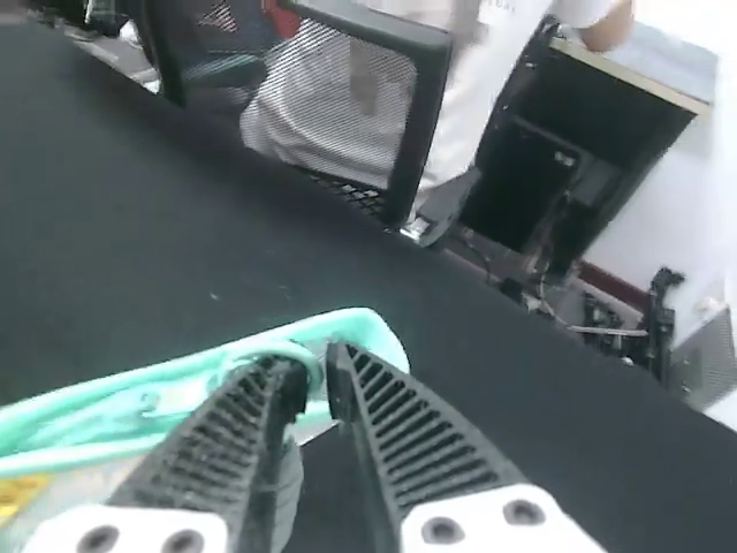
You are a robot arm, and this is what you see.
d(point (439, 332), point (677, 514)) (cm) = 22
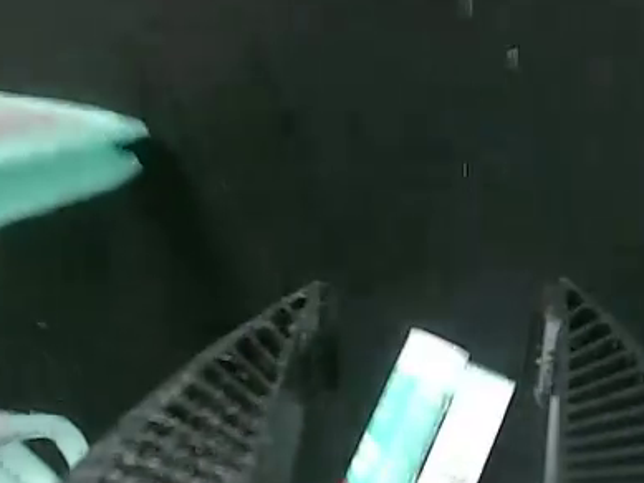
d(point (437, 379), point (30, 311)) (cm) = 14
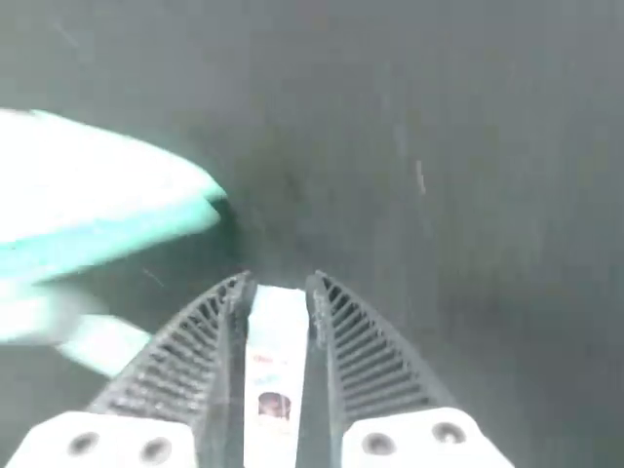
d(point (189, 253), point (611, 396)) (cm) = 27
